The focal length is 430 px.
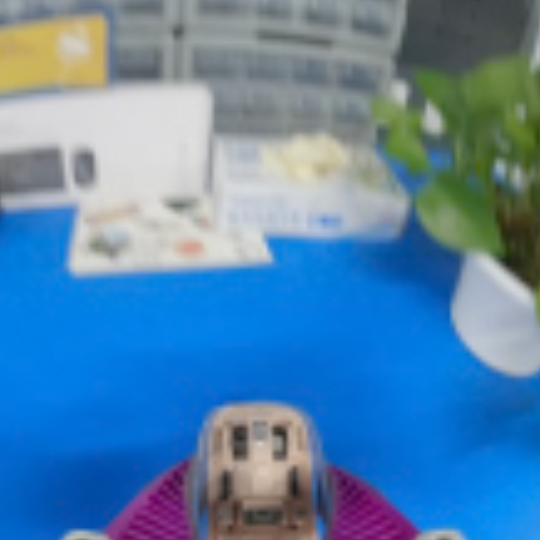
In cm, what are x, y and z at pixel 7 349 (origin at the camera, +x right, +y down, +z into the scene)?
(-22.6, 6.5, 32.1)

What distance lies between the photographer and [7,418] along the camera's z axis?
0.27m

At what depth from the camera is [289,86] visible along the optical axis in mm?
534

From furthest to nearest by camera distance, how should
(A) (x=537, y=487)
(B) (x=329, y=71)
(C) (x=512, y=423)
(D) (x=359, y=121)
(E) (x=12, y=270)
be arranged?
(D) (x=359, y=121) > (B) (x=329, y=71) > (E) (x=12, y=270) > (C) (x=512, y=423) > (A) (x=537, y=487)

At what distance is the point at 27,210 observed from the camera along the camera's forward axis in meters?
0.48

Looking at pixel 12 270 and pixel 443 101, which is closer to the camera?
pixel 443 101

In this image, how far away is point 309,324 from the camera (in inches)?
15.56

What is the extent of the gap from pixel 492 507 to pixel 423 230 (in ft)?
1.24

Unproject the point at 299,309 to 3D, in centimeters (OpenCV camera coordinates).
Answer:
(2.8, 3.7, 40.8)

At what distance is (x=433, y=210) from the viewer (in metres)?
0.31

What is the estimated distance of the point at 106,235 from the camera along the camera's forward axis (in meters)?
0.46

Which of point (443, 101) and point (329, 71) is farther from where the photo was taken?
point (329, 71)

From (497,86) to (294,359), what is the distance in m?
0.28

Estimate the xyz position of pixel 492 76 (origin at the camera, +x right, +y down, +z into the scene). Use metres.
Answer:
(0.178, -0.157, 0.288)

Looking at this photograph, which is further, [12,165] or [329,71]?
[329,71]

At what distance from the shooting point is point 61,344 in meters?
0.34

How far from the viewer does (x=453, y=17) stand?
25.05 inches

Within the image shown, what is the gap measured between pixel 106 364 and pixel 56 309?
8.4 centimetres

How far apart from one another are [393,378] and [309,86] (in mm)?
386

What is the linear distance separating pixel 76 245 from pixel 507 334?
44.1 cm

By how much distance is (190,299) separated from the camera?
0.40m

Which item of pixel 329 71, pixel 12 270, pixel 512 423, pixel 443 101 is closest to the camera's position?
pixel 512 423

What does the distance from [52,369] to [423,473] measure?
30.5cm
